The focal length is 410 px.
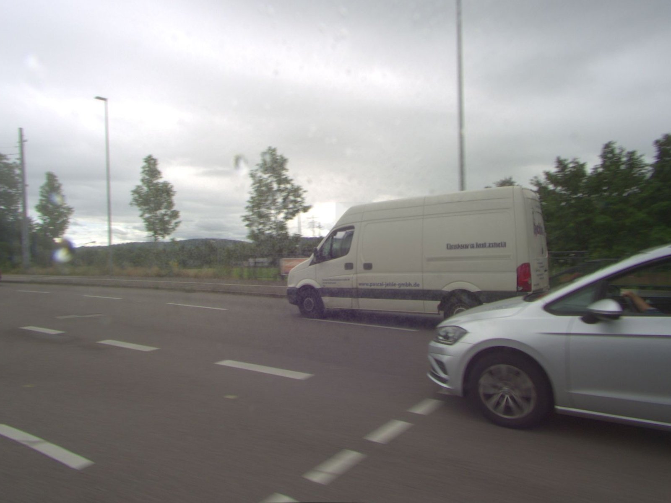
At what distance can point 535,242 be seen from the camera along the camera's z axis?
23.3ft

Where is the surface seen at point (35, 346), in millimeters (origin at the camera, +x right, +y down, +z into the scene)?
(-5146, 1565, 6749)

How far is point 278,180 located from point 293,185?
37.9 inches

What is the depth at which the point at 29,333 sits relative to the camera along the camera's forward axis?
7885 millimetres

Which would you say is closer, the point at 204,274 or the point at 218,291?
the point at 218,291

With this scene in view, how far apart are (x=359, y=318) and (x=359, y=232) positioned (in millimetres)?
2009

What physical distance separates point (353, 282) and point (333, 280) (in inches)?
21.8

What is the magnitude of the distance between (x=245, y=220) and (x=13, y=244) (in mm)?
31027

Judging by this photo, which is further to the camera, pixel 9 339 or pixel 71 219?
pixel 71 219

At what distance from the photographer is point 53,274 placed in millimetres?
29587

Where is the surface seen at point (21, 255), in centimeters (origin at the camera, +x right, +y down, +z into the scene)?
(-3151, 38, 3958)

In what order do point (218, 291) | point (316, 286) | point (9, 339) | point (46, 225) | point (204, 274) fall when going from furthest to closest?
point (46, 225), point (204, 274), point (218, 291), point (316, 286), point (9, 339)

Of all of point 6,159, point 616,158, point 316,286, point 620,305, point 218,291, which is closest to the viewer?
point 620,305

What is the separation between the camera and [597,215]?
33733mm

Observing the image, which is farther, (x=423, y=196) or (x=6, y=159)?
(x=6, y=159)

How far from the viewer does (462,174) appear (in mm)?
15110

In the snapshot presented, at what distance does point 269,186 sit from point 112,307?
11788 millimetres

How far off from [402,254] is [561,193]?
36.5 metres

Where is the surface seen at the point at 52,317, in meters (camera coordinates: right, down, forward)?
(-7.10, 1.61, 9.92)

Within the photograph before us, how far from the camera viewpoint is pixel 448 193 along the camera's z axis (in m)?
8.15

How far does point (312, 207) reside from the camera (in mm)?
27496

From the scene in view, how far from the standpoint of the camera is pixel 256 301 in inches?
535

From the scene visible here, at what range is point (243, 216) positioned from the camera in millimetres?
22156
